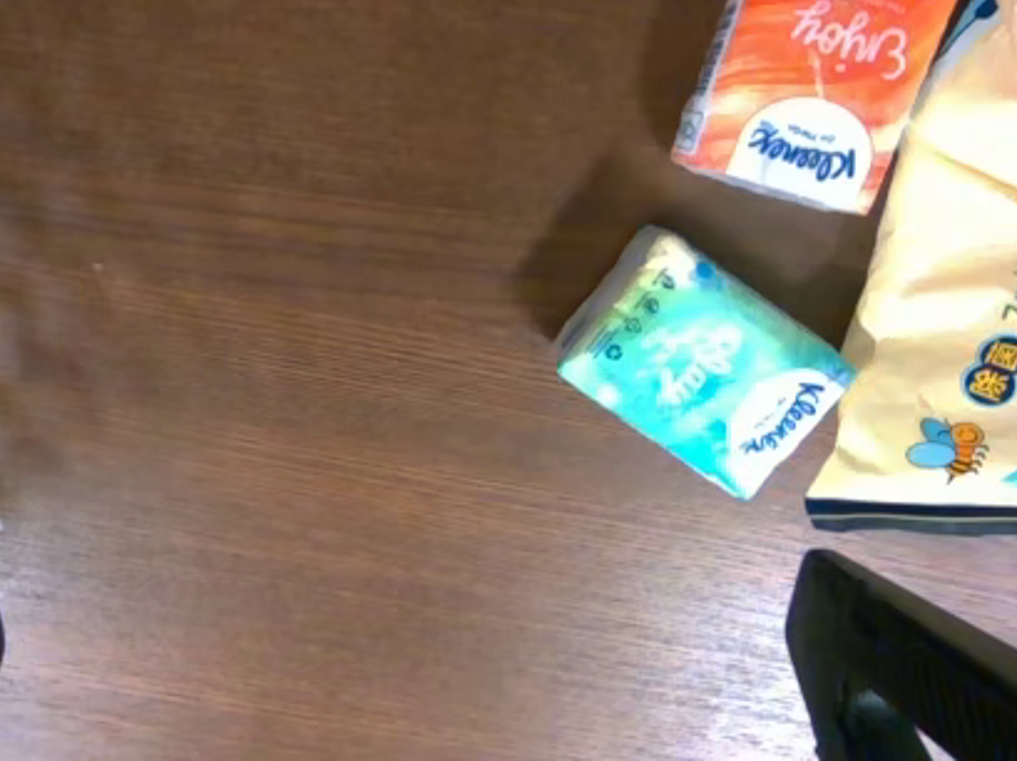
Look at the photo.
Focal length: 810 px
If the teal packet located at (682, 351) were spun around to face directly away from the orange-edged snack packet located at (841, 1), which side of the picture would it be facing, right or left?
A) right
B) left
B) left
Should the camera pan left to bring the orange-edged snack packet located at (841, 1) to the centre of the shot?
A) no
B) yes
A) no
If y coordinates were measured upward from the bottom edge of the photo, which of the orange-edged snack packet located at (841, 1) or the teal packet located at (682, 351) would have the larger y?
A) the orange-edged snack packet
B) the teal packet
A) the orange-edged snack packet
